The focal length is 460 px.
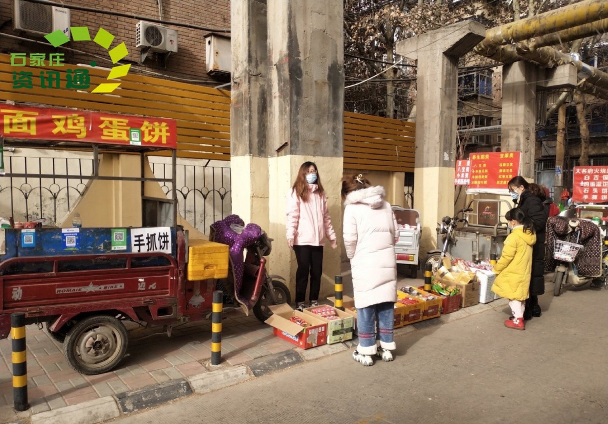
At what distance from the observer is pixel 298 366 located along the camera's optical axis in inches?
184

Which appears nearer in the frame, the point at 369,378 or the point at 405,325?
the point at 369,378

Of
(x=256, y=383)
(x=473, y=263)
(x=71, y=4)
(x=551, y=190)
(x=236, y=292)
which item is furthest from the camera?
(x=551, y=190)

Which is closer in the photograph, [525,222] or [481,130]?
[525,222]

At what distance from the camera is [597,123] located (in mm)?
22141

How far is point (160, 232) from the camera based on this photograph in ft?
14.6

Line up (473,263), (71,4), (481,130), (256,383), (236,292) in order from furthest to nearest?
(481,130), (71,4), (473,263), (236,292), (256,383)

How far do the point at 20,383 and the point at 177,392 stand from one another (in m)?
1.19

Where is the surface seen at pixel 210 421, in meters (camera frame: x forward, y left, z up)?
(3.54, 0.73, -1.63)

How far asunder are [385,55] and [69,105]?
1164 centimetres

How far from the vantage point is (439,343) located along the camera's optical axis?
539 centimetres

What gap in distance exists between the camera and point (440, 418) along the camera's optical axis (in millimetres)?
3602

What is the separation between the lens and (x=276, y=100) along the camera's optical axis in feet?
22.0

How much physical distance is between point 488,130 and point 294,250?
13471 mm

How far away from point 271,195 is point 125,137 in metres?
2.94

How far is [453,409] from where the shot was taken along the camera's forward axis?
12.3 ft

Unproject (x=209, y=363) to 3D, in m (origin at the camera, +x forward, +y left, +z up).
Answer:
(4.51, 0.94, -1.50)

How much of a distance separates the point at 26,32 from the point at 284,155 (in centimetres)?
688

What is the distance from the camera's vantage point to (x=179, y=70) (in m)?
11.9

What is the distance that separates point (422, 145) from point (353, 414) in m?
7.94

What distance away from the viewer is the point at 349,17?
51.0ft

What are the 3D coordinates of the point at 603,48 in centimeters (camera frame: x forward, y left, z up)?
(1806, -1188, 649)

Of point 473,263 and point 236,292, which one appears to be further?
point 473,263
